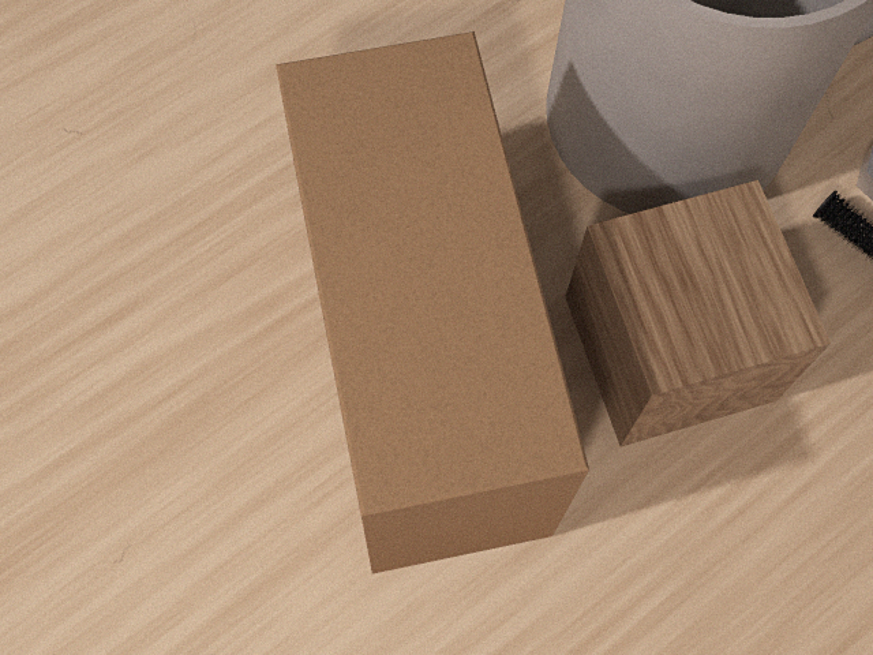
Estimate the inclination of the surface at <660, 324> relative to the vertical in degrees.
90
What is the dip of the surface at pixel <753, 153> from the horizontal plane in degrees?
90
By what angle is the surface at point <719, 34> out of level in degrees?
90
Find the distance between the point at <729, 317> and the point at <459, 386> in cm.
8.8
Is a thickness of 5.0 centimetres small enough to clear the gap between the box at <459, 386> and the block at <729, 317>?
No
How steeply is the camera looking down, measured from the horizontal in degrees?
69
